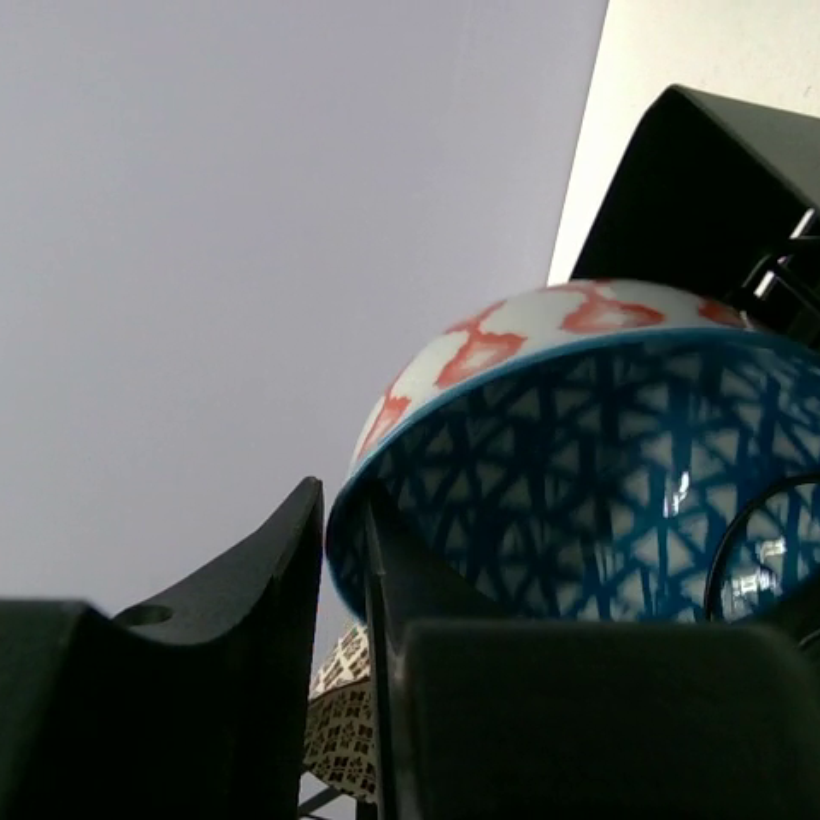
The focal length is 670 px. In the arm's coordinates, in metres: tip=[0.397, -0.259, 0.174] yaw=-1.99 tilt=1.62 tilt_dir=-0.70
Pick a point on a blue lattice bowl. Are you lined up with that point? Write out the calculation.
Blue lattice bowl: at (573, 443)
Spot straight below the gripper: (804, 565)
Gap right in the picture ≈ 0.003 m
Gap up in the picture ≈ 0.031 m
Picture right, in the arm's axes = (cos(yaw), sin(yaw)) = (cos(-1.99), sin(-1.99)) = (-0.407, -0.913)
Picture up, in the arm's axes = (-sin(yaw), cos(yaw)) = (0.913, -0.407)
Move = gap right × picture right + gap up × picture up = 0.003 × (-0.407, -0.913) + 0.031 × (0.913, -0.407) = (0.027, -0.015) m
Target = tip + move = (0.397, -0.259) + (0.027, -0.015) = (0.424, -0.274) m
Distance to move = √(0.027² + (-0.015)²) = 0.031 m
Lined up (within 0.02 m)? 0.031 ≥ 0.02, so no
